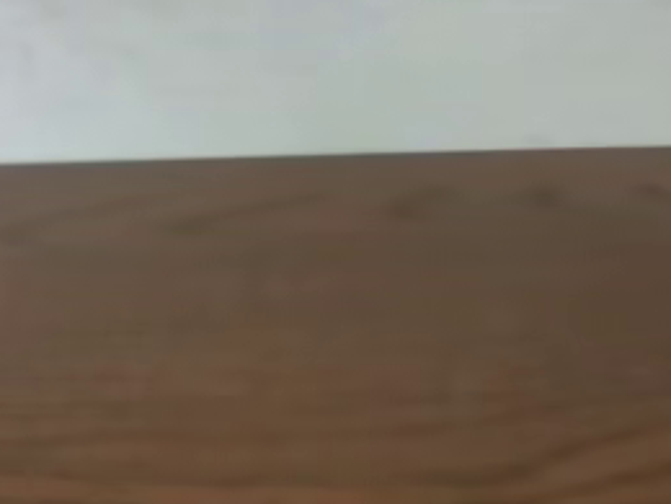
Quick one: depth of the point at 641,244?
~18.7 inches
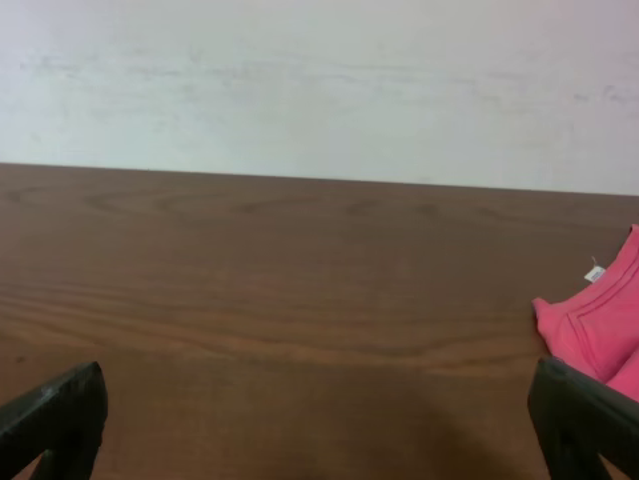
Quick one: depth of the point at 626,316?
~14.4 inches
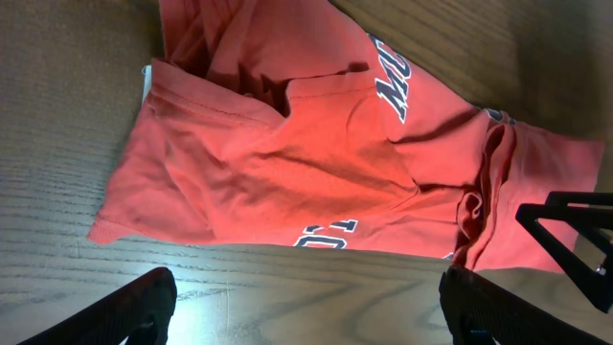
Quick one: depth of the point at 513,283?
~15.8 inches
